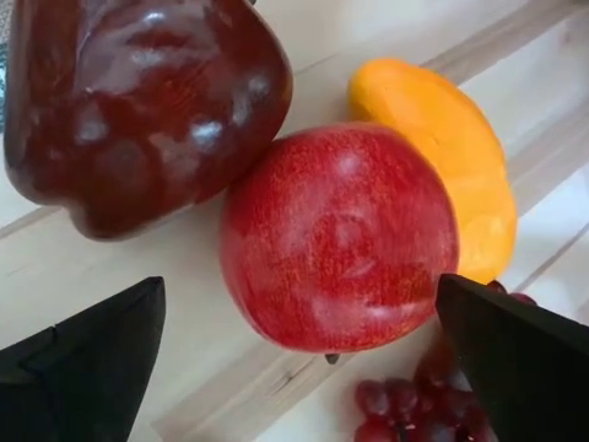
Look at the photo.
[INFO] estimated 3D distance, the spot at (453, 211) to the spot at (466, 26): 14.0 cm
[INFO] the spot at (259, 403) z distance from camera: 17.7 cm
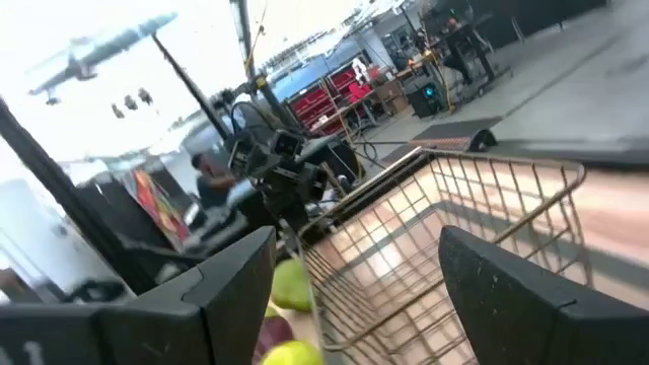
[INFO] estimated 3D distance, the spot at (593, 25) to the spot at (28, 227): 762.1 cm
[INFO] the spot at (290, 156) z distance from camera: 63.0 cm
